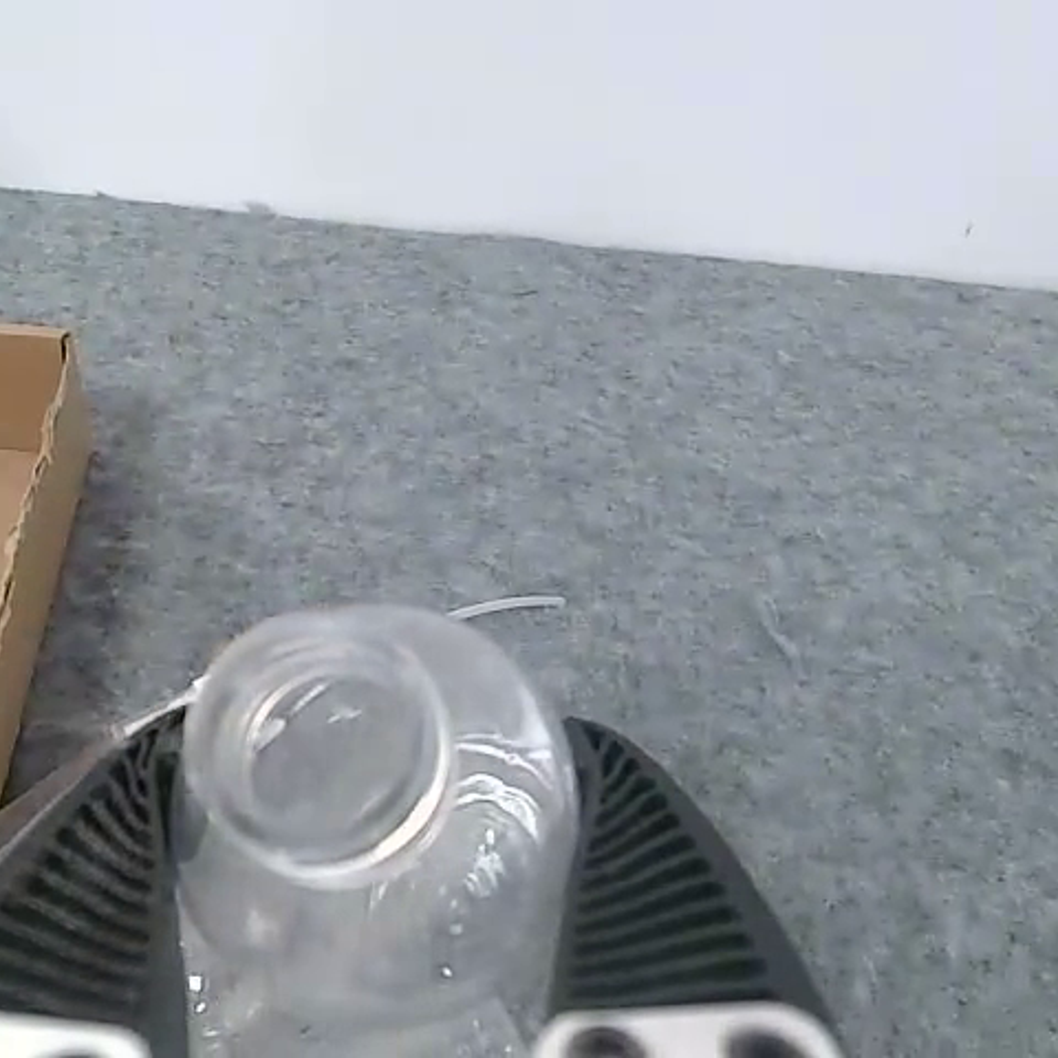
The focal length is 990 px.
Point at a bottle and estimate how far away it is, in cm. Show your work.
Pixel: (375, 821)
Endpoints: (174, 842), (573, 798)
Size in pixels = √((573 − 174)² + (842 − 798)²) = 401 px
Actual size ≈ 4.4 cm
Distance from the camera = focal length × actual size / size in pixels = 990 × 4.4 / 401 = 10.9 cm
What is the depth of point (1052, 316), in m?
0.411
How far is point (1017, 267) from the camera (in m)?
0.421
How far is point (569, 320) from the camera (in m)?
0.387
